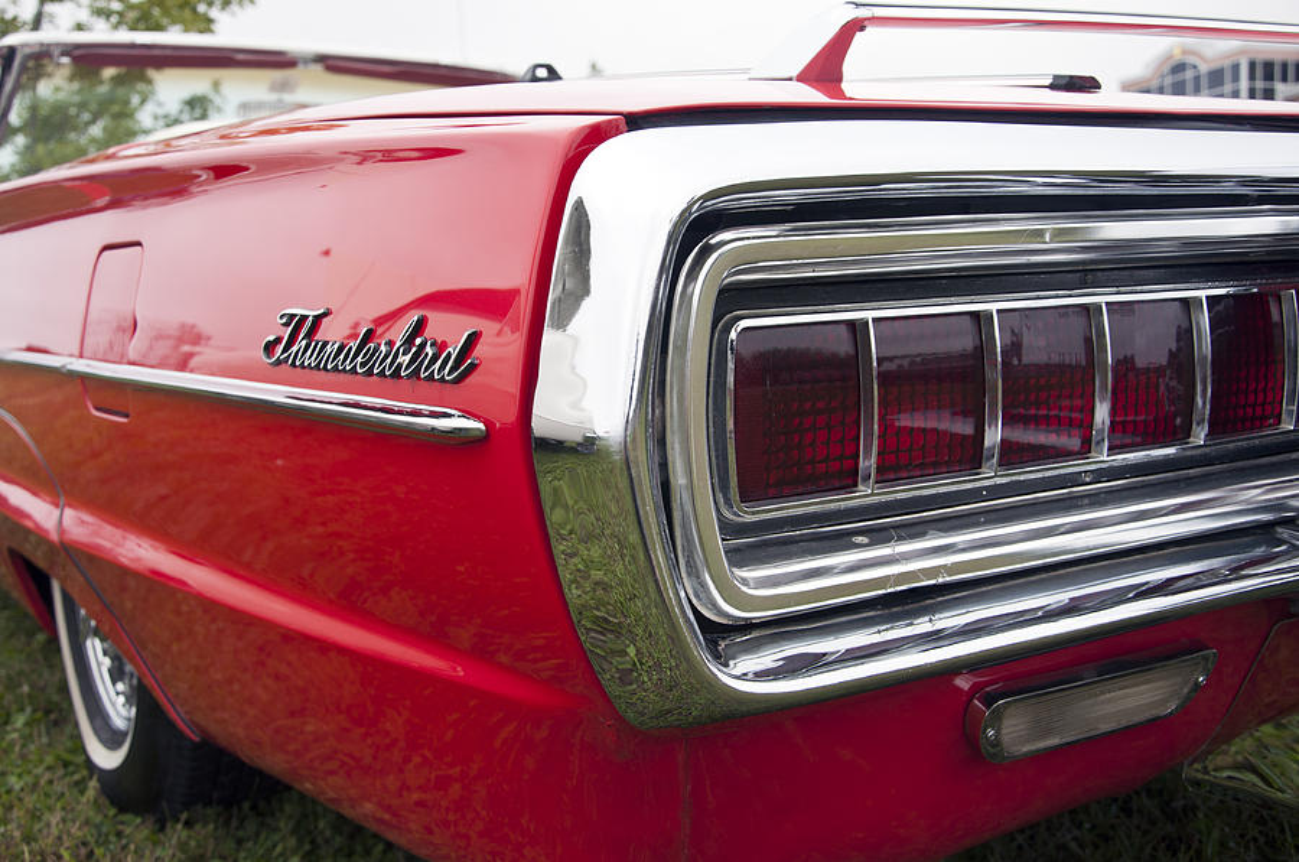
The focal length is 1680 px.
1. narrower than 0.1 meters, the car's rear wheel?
No.
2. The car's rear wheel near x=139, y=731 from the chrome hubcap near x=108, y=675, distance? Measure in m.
0.32
